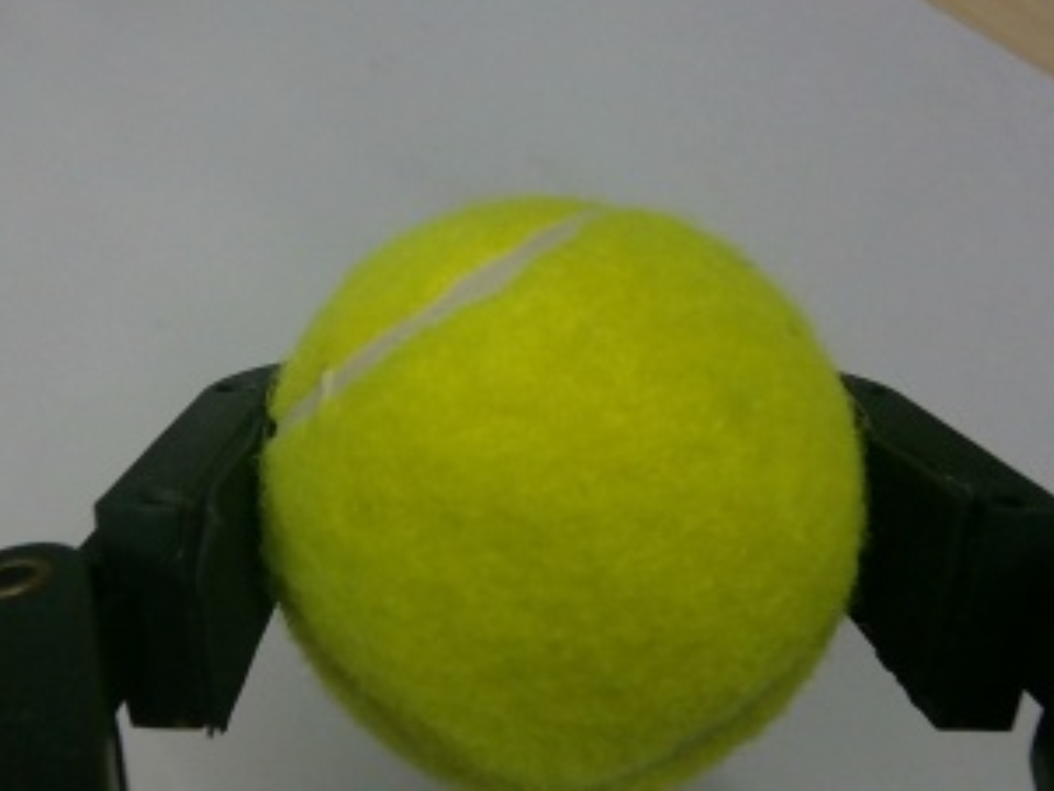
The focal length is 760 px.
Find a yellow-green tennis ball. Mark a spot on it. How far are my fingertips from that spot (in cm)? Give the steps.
Where the fingertips would meet: at (538, 414), depth ≈ 11.2 cm
Yellow-green tennis ball: at (565, 456), depth ≈ 6.5 cm
Forward = object depth - fingertip depth = 6.5 - 11.2 = -4.7 cm
Right of the fingertips ≈ -0.1 cm
Down from the fingertips ≈ 0.1 cm
Distance = √(forward² + right² + down²) = √((-4.7)² + (-0.1)² + 0.1²) = 4.7 cm
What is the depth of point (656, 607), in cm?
6.5
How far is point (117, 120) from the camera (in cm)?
20.7
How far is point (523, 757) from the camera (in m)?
0.069
